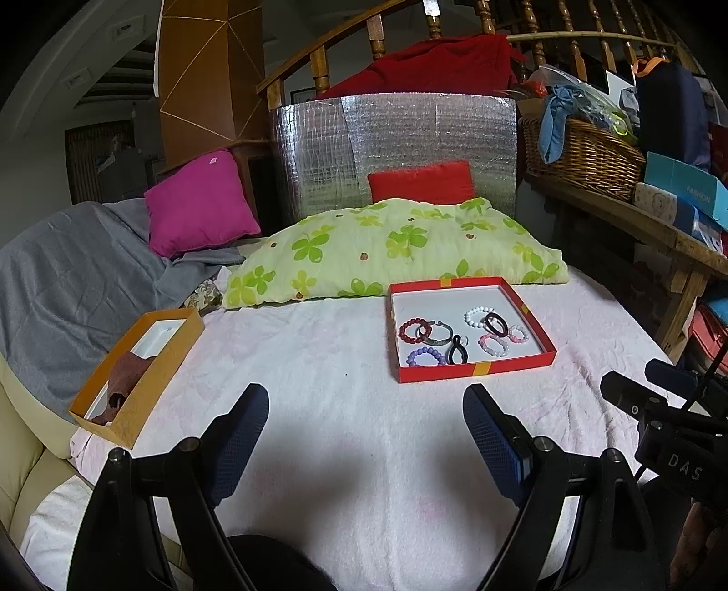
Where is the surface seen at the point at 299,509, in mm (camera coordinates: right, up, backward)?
(-73, -224, -254)

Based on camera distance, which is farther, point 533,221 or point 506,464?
point 533,221

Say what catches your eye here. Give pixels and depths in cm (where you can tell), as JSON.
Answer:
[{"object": "dark red bead bracelet", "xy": [413, 328]}, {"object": "silver bangle", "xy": [436, 335]}, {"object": "purple bead bracelet", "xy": [426, 356]}, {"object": "pale pink blanket", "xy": [319, 355], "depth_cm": 48.1}, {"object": "wicker basket", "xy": [587, 155]}, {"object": "green floral pillow", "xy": [396, 250], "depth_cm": 62.0}]

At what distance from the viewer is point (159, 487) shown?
55 millimetres

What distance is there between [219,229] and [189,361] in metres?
0.475

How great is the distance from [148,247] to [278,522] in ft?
2.764

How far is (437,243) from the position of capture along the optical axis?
614 mm

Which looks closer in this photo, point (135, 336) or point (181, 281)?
point (135, 336)

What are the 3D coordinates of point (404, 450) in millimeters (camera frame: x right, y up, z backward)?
(50, -170, -312)

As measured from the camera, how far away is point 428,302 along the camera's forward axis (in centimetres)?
57.5

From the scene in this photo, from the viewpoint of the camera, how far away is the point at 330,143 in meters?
0.985

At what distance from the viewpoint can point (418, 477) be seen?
280 mm

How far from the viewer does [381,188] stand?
1.031 m

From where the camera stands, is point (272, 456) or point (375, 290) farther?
point (375, 290)

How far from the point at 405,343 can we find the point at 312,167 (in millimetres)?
923

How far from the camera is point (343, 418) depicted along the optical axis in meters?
0.363

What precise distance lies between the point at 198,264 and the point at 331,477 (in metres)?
0.715

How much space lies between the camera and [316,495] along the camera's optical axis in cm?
26.9
